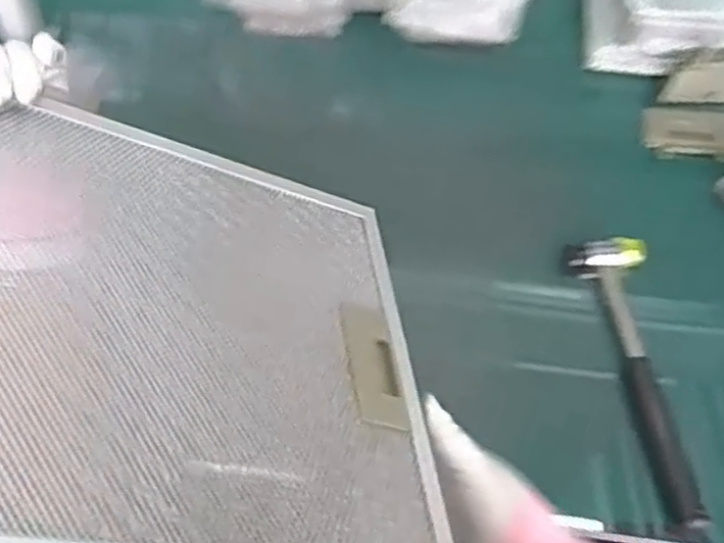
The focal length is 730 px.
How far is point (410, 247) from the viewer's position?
122.2 centimetres

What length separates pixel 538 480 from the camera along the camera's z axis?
1.219 m

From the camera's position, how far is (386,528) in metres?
0.412

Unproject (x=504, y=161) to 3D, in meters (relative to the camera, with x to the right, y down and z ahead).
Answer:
(0.199, -0.159, 1.132)

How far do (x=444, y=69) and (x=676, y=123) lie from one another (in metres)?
0.390

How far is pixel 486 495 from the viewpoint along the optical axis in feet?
1.546

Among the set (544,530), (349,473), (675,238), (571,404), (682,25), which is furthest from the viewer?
(571,404)

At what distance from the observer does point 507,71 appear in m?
1.072

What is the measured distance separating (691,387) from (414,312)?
0.408 m

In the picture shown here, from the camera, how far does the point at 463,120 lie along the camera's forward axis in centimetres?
112.1

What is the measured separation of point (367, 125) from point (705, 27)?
48.3 cm

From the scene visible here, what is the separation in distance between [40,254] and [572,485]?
40.68 inches

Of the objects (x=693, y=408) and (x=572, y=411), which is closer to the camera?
(x=693, y=408)

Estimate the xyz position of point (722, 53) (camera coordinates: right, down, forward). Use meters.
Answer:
(0.327, -0.201, 0.764)

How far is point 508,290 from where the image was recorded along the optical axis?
1206mm

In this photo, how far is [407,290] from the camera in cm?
125.1

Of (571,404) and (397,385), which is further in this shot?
(571,404)

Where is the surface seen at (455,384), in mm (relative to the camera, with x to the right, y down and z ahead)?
(148, 189, 1258)

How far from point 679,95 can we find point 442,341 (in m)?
0.573

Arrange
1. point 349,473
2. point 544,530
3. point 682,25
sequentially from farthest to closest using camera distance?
1. point 682,25
2. point 544,530
3. point 349,473

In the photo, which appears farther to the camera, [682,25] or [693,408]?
[693,408]

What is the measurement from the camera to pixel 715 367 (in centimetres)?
103.7

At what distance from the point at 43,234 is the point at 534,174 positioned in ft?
2.784
